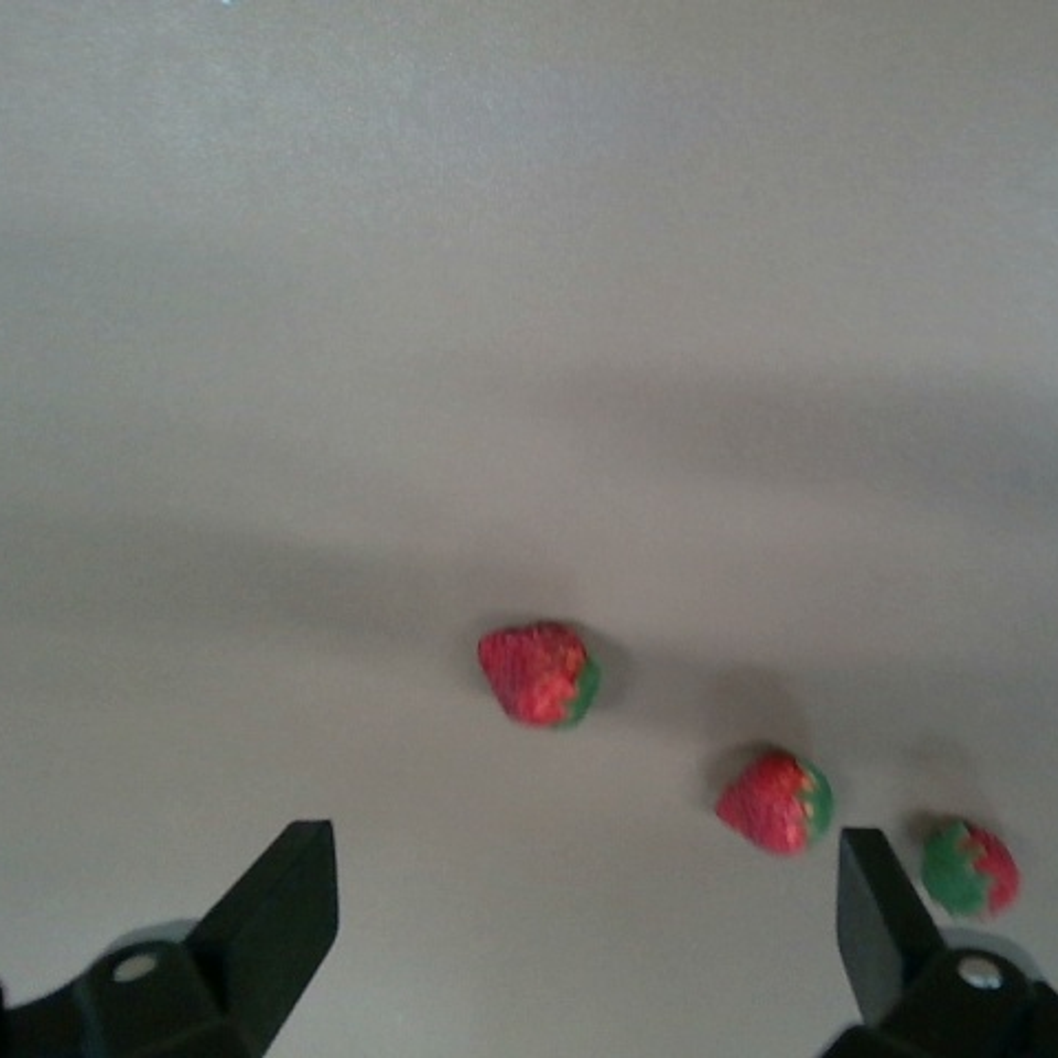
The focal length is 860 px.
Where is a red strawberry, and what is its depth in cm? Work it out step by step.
Position in the image: (541, 671)
Opposite edges: (520, 629), (568, 726)
Apparent size = sqrt((568 - 520)**2 + (726 - 629)**2) = 108 px
Real size ~ 3.3 cm
Distance = focal length * real size / apparent size = 860 * 3.3 / 108 = 26.3 cm
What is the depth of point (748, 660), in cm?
28.1
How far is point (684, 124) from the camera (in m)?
0.229
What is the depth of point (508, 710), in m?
0.260
